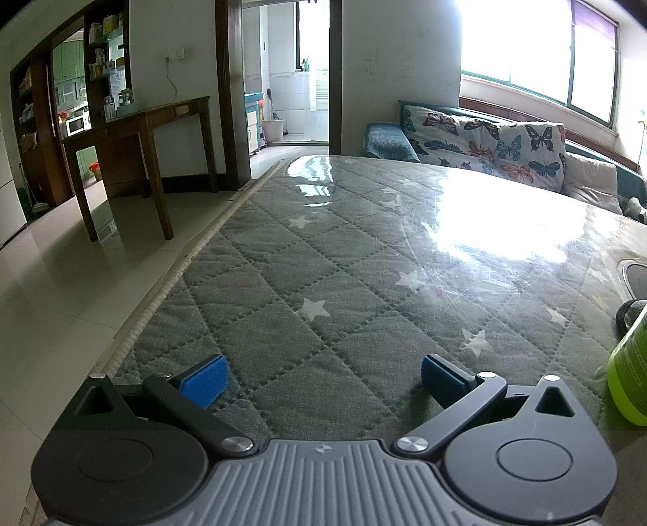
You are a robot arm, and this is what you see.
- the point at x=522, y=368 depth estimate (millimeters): 147
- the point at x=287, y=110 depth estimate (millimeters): 3539
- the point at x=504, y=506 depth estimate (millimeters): 36
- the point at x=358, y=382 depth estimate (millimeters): 147
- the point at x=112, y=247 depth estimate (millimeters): 1557
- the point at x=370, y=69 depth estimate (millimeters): 1505
